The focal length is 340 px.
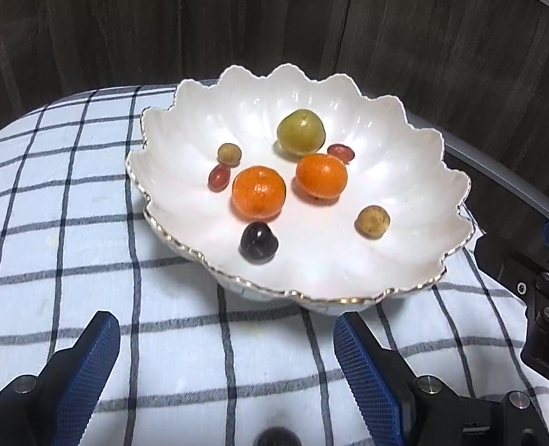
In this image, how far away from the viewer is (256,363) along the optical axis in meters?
0.21

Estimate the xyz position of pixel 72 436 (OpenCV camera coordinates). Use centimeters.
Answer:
(-4.9, 5.5, 6.3)

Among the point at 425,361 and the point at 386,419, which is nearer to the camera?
the point at 386,419

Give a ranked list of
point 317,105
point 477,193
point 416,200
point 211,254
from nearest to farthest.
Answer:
point 211,254 < point 416,200 < point 317,105 < point 477,193

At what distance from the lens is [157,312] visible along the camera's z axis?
22.3cm

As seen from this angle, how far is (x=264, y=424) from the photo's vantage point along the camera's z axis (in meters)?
0.18

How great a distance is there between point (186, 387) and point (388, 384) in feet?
0.50

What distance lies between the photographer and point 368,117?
350mm

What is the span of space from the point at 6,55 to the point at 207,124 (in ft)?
1.26

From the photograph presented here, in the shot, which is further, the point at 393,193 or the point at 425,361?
the point at 393,193

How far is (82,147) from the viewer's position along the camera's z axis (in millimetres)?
319

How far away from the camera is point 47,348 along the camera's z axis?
18.4cm

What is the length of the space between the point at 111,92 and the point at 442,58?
0.53m

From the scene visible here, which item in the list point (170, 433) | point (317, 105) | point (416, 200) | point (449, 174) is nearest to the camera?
point (170, 433)

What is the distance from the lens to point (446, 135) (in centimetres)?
56.8

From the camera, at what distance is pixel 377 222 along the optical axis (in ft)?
0.91

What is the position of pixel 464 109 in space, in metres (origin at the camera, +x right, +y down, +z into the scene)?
(0.342, -0.196, 0.517)

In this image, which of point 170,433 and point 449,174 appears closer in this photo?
point 170,433

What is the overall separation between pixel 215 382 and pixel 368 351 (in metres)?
0.14

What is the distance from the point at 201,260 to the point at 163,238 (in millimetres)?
25

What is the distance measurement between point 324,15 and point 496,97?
13.24 inches

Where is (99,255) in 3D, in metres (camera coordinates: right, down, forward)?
(-0.136, 0.026, 0.242)

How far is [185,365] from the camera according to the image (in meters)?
0.20
